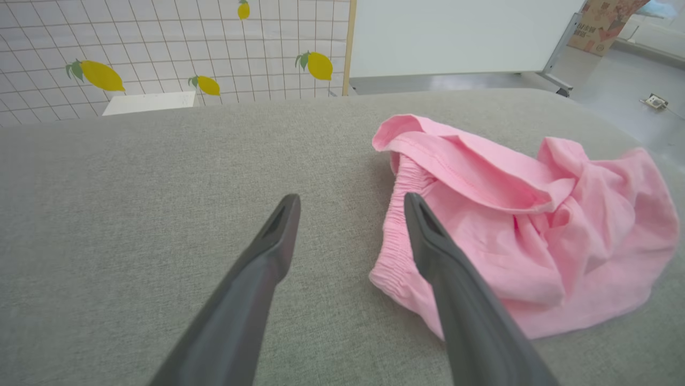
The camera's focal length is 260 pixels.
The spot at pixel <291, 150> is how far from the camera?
26.4 cm from the camera.
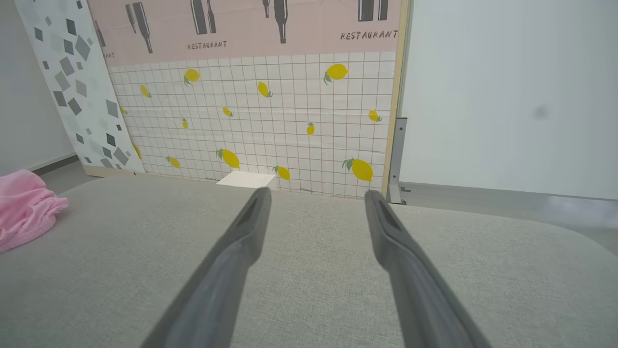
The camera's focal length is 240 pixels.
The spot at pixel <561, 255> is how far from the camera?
29.5 cm from the camera.
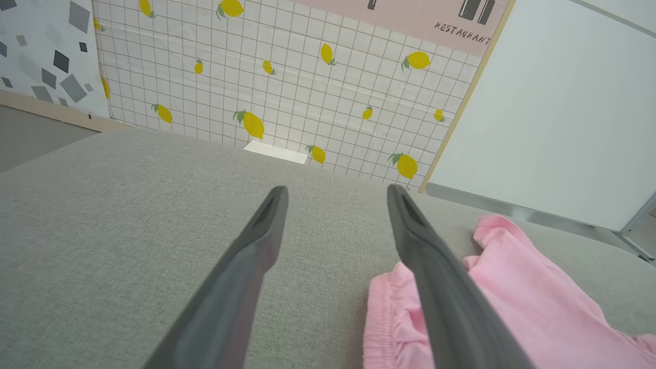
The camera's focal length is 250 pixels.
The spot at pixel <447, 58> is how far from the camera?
73.4 cm from the camera.
